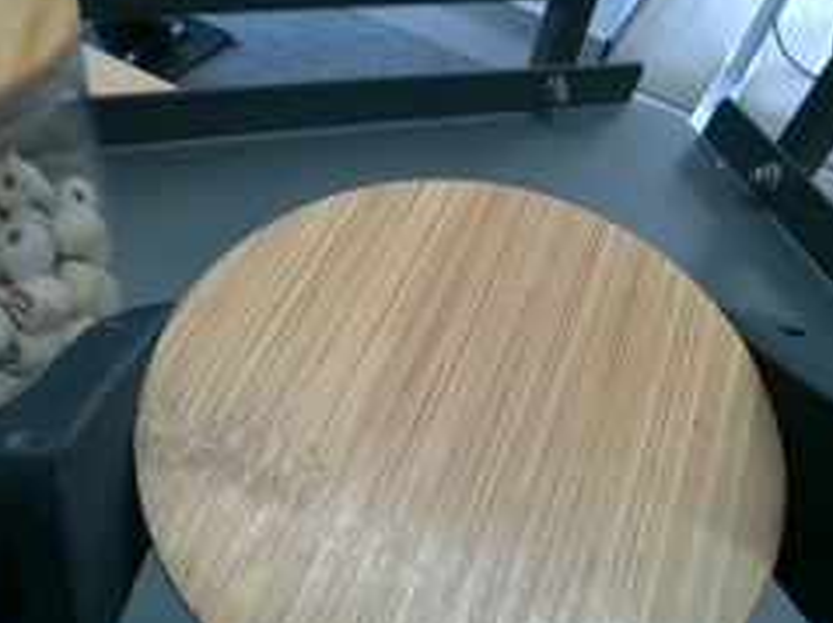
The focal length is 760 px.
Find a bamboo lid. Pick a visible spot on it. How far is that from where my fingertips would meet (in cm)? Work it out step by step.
Where the fingertips would meet: pixel (429, 351), depth ≈ 11.2 cm
Bamboo lid: pixel (460, 453), depth ≈ 6.6 cm
Forward = object depth - fingertip depth = 6.6 - 11.2 = -4.6 cm
Right of the fingertips ≈ -0.1 cm
Down from the fingertips ≈ 0.6 cm
Distance = √(forward² + right² + down²) = √((-4.6)² + (-0.1)² + 0.6²) = 4.6 cm
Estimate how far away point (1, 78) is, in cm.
11.8
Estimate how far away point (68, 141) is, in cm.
13.9
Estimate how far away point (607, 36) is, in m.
1.631
